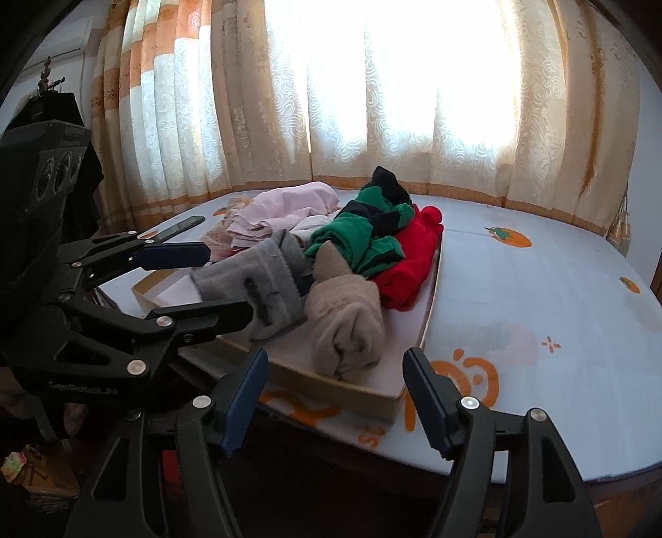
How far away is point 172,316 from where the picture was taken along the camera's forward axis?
0.10m

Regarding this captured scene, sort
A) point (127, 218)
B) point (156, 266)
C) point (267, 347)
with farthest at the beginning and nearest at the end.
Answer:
point (127, 218)
point (267, 347)
point (156, 266)

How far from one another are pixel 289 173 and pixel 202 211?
0.27 metres

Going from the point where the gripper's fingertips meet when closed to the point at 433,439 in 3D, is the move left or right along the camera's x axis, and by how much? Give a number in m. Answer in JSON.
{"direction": "right", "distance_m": 0.032}

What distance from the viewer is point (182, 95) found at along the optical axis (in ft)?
1.86

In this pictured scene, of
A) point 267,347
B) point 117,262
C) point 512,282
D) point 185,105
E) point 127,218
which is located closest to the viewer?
point 117,262

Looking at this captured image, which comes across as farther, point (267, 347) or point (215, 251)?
point (215, 251)

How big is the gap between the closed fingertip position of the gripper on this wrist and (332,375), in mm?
15

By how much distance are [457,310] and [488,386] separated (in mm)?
81

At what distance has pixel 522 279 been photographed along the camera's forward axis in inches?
9.11

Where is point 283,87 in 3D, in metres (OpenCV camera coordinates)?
(-0.132, -0.504, 0.495)

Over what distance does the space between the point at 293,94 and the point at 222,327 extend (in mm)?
640

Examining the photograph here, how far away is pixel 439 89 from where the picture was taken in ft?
1.24

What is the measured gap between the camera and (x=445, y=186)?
0.51m

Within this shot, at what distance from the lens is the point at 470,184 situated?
47.9cm

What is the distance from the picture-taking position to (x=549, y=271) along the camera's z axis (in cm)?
23.8

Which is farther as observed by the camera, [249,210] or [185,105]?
[185,105]

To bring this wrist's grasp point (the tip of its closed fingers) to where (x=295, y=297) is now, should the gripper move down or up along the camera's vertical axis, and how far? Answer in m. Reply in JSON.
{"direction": "up", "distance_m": 0.027}

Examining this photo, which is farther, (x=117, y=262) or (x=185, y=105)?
(x=185, y=105)

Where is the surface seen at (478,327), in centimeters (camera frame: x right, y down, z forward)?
(11.7, 3.4, 18.1)

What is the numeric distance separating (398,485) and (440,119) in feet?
1.92

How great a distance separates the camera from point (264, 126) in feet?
1.94

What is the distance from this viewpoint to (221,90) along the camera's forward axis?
54.5 cm

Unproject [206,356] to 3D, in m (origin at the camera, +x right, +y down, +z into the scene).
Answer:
(-0.099, 0.055, 0.173)

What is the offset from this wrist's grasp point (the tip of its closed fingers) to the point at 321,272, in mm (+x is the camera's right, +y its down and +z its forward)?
(-10, -46, 47)

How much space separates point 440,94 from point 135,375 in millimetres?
605

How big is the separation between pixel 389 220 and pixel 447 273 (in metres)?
0.10
